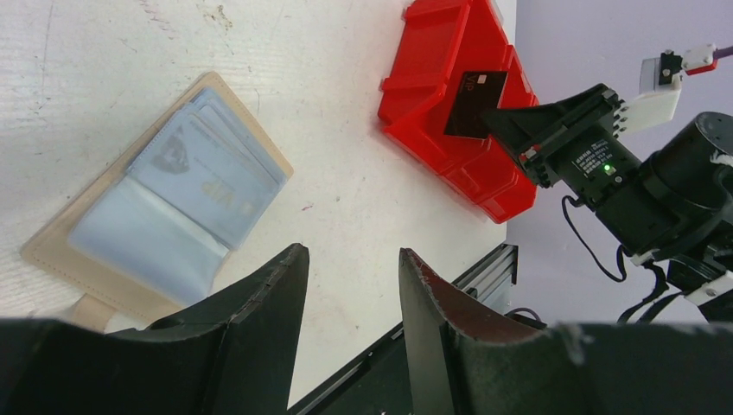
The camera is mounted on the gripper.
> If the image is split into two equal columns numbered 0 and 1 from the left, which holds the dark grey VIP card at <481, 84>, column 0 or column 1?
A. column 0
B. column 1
B
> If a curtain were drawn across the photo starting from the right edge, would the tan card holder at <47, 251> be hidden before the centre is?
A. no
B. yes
A
